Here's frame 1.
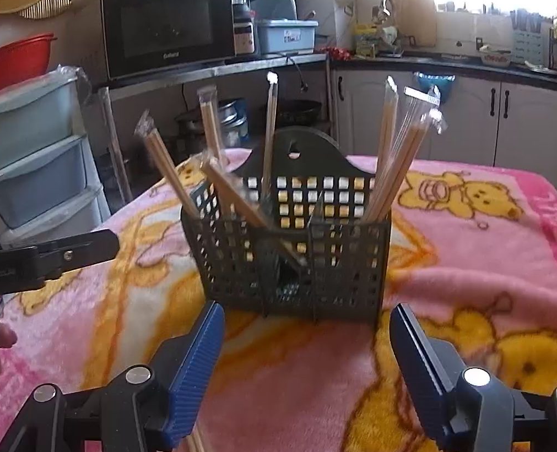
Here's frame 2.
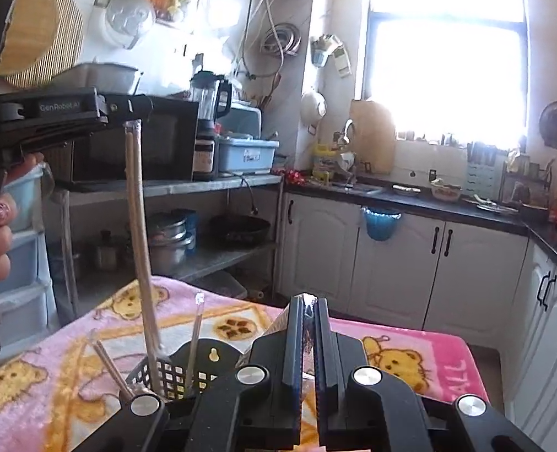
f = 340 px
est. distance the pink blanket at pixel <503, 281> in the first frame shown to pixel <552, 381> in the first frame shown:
4.9 inches
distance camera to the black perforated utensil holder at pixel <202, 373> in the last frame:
14.0 inches
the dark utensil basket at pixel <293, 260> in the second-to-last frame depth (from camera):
11.0 inches
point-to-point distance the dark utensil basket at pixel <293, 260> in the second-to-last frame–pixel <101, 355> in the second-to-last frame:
8.5 inches
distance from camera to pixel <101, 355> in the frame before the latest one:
11.4 inches
